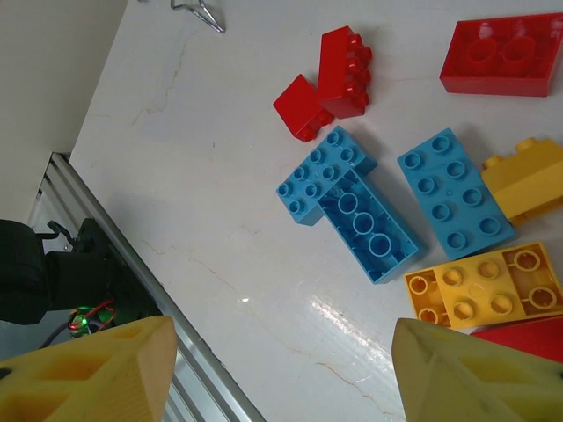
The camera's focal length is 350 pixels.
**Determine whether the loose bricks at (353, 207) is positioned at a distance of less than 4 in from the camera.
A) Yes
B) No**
B)

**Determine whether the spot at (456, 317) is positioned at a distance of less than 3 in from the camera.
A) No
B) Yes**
A)

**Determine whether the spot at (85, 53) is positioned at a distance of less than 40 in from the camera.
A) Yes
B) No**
A)

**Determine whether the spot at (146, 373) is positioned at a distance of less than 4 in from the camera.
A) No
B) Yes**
B)

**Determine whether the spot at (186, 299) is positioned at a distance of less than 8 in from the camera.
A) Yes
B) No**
B)

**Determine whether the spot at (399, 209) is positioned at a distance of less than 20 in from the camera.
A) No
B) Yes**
B)

